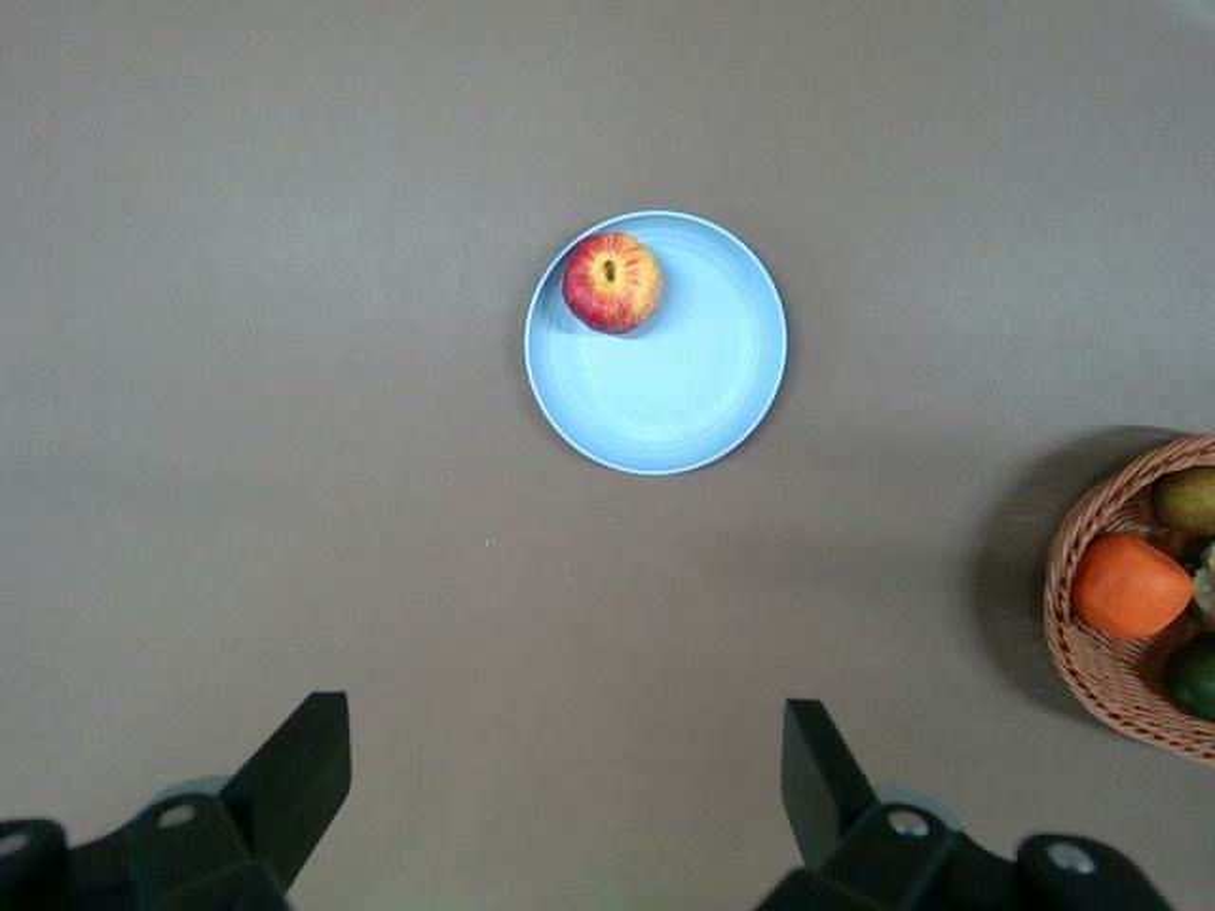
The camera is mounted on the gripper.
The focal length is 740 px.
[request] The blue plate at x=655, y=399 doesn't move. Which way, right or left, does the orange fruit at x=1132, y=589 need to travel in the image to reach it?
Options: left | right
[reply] left
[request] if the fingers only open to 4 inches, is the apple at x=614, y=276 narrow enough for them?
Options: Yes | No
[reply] Yes
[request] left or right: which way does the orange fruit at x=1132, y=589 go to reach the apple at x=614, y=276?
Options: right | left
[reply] left
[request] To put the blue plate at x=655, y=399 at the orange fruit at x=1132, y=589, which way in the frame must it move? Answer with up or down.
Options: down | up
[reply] down
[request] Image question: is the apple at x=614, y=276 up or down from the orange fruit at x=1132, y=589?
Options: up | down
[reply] up
